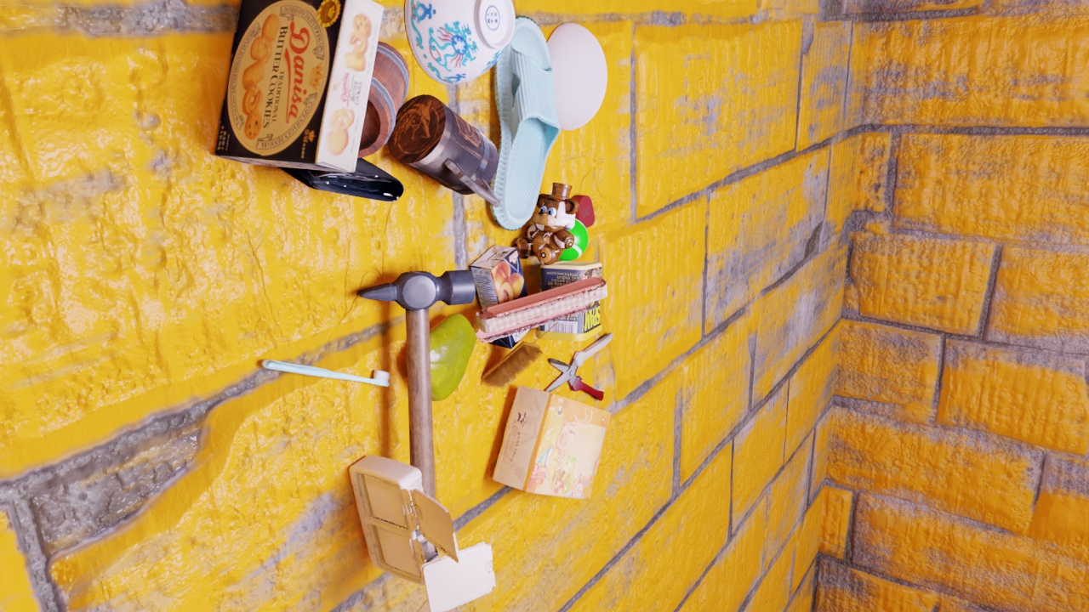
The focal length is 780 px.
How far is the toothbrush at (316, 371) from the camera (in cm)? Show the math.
Edges: (261, 361), (389, 380)
Physical size across the view: about 14.0 cm
Apparent size = sqrt((389 - 261)^2 + (380 - 361)^2) = 129 px
Depth = focal length * physical size / apparent size = 780 * 14.0 / 129 = 84.7 cm
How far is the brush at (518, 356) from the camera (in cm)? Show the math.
Edges: (485, 383), (556, 320)
Physical size across the view: about 13.0 cm
Apparent size = sqrt((556 - 485)^2 + (383 - 320)^2) = 95 px
Depth = focal length * physical size / apparent size = 780 * 13.0 / 95 = 106.7 cm
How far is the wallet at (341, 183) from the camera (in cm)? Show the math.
Edges: (281, 168), (403, 189)
Physical size across the view: about 12.1 cm
Apparent size = sqrt((403 - 281)^2 + (189 - 168)^2) = 124 px
Depth = focal length * physical size / apparent size = 780 * 12.1 / 124 = 76.1 cm
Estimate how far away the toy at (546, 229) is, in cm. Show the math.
Edges: (564, 183), (525, 258)
Physical size across the view: about 11.7 cm
Apparent size = sqrt((564 - 525)^2 + (258 - 183)^2) = 85 px
Depth = focal length * physical size / apparent size = 780 * 11.7 / 85 = 107.4 cm
